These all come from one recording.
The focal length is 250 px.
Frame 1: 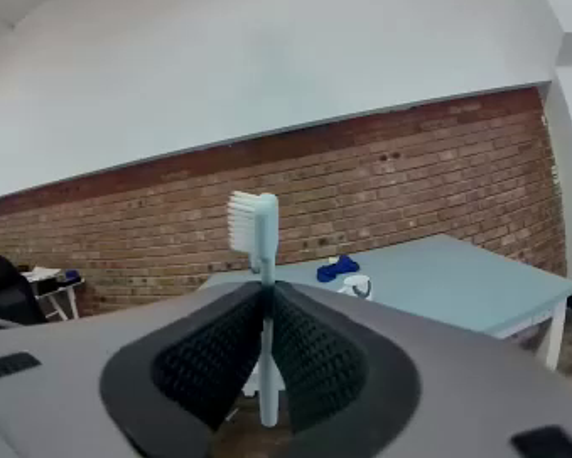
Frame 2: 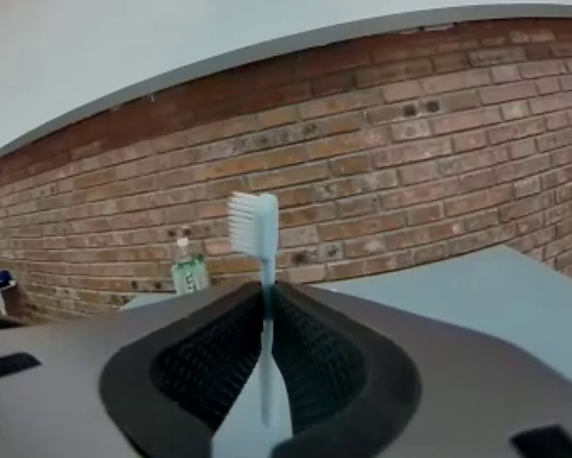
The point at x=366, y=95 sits 0.6 m from the camera.
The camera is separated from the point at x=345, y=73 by 0.6 m.
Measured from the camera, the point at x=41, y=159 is 0.8 m away.
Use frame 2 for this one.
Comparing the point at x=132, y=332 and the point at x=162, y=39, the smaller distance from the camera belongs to the point at x=132, y=332.
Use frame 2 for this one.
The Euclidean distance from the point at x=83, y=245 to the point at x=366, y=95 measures 1.2 m.
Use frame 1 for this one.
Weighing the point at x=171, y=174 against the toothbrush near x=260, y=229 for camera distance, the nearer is the toothbrush near x=260, y=229.
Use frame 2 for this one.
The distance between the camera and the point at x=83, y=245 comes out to 0.9 m.
